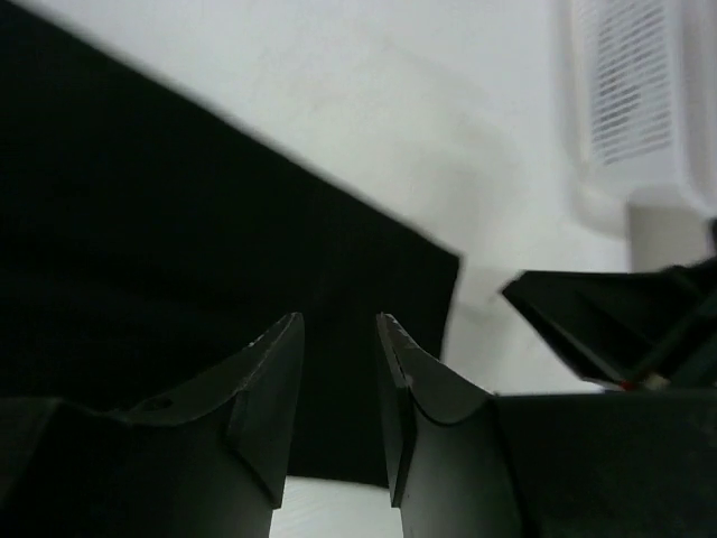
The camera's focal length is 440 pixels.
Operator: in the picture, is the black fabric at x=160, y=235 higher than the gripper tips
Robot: Yes
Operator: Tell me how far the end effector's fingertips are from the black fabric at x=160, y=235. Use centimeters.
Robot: Approx. 9.6 cm
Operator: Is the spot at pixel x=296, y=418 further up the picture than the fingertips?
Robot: No
